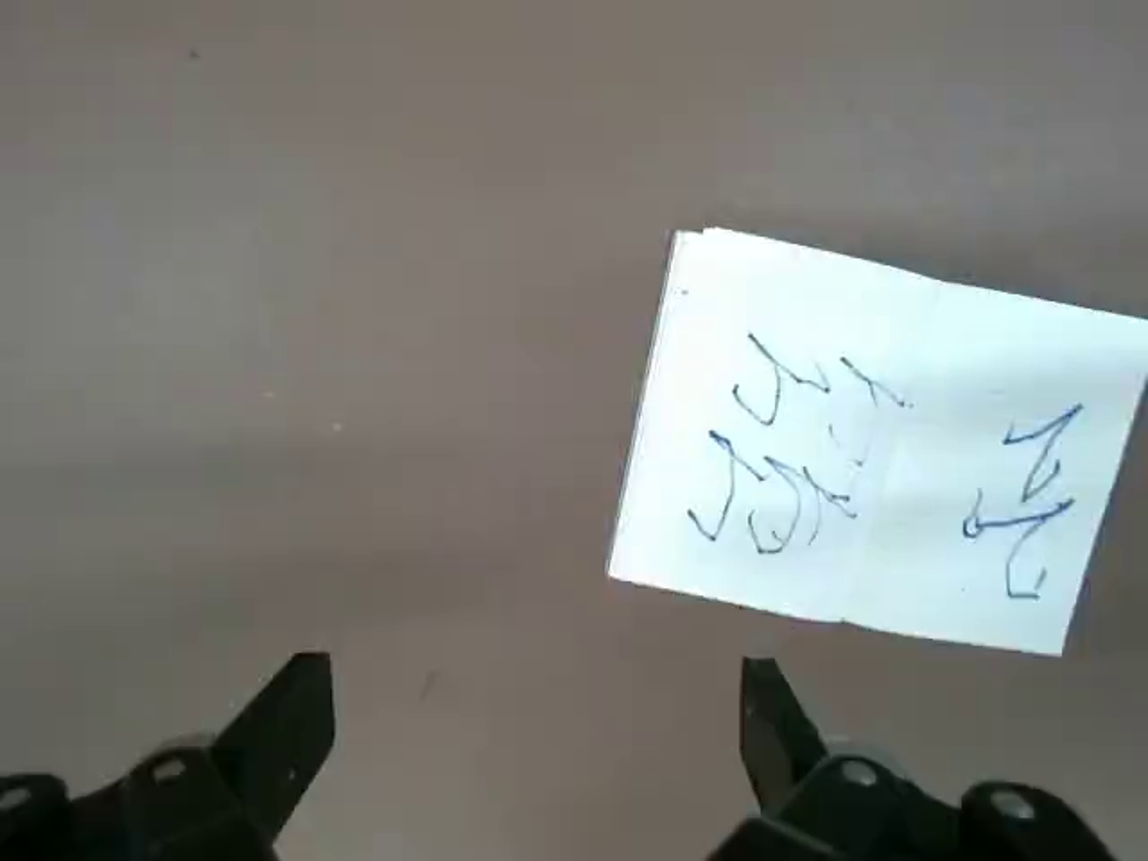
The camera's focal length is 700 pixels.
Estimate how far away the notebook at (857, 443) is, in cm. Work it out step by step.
Real size ~ 28.6 cm
Edges: (640, 397), (1110, 498)
Apparent size = sqrt((1110 - 640)**2 + (498 - 397)**2) = 481 px
Distance from the camera = focal length * real size / apparent size = 700 * 28.6 / 481 = 41.6 cm
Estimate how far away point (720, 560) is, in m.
0.423
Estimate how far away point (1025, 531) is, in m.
0.414
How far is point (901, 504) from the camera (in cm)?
41.2
